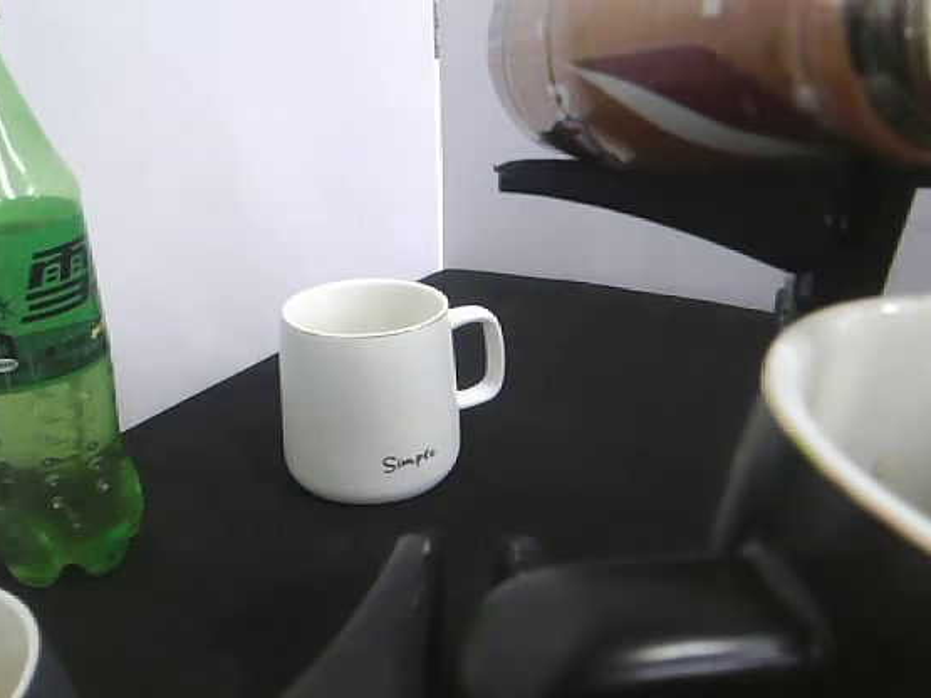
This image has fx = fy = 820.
The width of the white mug is 12.4 centimeters.
The estimated depth of the white mug from the camera is 38.5 centimeters.
